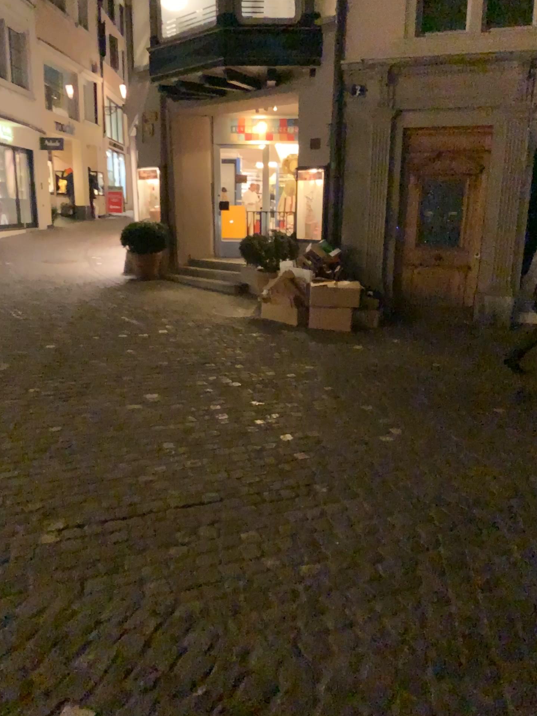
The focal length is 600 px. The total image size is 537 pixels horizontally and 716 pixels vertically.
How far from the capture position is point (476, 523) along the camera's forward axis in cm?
275

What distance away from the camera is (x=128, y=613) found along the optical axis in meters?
2.08

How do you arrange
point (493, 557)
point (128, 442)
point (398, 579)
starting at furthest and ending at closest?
1. point (128, 442)
2. point (493, 557)
3. point (398, 579)

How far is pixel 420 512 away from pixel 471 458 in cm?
83

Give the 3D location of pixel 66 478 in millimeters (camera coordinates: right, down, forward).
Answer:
(-1033, 618, 3069)

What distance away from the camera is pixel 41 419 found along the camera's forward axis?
152 inches

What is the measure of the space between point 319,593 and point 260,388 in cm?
255

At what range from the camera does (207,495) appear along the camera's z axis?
2948 mm

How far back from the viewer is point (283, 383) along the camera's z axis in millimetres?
4847

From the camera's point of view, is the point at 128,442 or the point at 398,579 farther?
the point at 128,442

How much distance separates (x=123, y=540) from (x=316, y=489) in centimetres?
101

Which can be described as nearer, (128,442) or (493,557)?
(493,557)

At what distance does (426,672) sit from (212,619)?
2.34 feet

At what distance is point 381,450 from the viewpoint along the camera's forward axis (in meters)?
3.58

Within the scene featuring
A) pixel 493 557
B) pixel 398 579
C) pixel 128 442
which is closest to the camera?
pixel 398 579

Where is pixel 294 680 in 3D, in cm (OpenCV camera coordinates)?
(8, 97, 181)

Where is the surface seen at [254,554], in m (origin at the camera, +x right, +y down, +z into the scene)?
(-0.06, 0.81, 2.46)

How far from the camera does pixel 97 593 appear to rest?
7.15ft

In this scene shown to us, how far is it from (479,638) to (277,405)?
2.45 metres

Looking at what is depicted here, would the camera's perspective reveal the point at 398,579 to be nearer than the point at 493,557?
Yes

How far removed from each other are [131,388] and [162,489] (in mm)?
1684

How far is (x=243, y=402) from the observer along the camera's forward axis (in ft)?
14.2

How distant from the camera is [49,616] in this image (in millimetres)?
2062
